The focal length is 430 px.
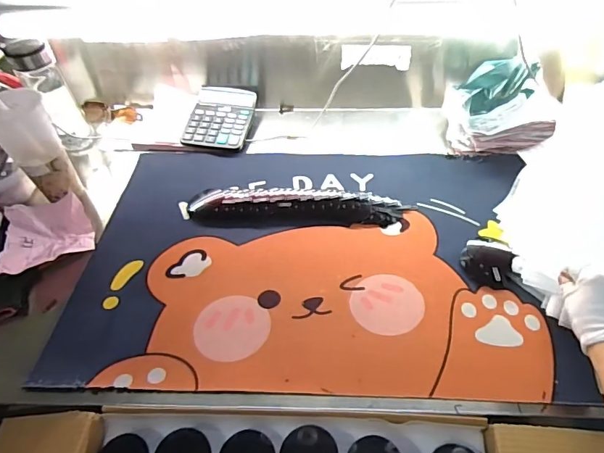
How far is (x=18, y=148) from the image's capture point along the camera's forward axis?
27.71 inches

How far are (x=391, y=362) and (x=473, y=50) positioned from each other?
2.005 feet

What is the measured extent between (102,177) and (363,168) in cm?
54.4

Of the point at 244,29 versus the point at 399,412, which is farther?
the point at 244,29

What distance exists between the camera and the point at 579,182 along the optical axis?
25.12 inches

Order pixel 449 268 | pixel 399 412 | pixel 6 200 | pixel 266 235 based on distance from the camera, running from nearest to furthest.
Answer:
pixel 399 412 → pixel 449 268 → pixel 266 235 → pixel 6 200

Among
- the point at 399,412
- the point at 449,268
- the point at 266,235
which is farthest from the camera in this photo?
the point at 266,235

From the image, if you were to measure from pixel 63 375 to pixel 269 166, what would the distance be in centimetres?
44.5

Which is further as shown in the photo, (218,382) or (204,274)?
(204,274)

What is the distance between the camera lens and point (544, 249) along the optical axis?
0.598 m

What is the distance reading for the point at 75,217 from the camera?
0.722m

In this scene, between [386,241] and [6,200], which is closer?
[386,241]

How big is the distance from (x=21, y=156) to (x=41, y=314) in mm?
250

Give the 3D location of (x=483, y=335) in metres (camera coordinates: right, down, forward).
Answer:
(0.234, 0.140, 0.540)

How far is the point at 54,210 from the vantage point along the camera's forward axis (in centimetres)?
76.2

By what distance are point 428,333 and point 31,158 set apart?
0.660 meters

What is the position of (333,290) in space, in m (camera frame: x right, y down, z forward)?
(0.046, 0.088, 0.600)

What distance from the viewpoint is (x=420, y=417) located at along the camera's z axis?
494 millimetres

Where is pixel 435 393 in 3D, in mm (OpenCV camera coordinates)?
(159, 197, 505)

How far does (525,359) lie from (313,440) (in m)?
0.297

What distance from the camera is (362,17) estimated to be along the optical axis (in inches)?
29.42

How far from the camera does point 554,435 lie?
0.443 metres

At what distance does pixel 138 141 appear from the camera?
2.851ft
